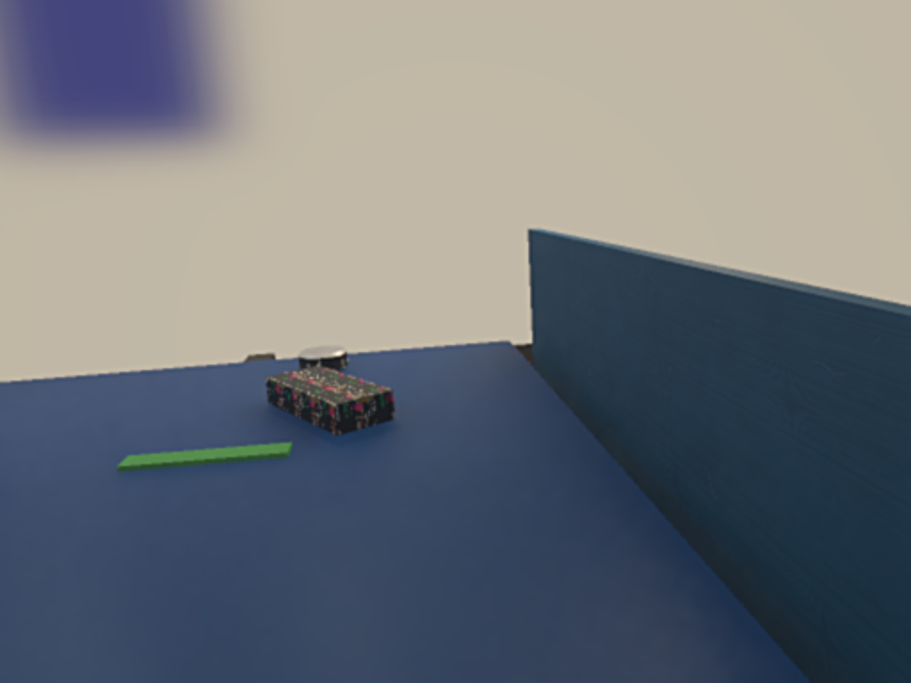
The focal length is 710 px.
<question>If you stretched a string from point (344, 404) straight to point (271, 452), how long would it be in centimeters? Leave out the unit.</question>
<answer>11.2</answer>
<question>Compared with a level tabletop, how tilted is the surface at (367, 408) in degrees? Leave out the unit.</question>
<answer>89</answer>
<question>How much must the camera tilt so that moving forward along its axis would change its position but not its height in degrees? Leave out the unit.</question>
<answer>12</answer>
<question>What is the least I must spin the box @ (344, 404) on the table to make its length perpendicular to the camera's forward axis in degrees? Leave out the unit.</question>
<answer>52</answer>
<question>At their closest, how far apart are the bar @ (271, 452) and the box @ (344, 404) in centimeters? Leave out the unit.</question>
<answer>5.9</answer>
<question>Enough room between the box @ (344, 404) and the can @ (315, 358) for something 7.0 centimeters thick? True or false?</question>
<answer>true</answer>
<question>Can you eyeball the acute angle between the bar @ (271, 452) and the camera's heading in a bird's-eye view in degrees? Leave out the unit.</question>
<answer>87</answer>
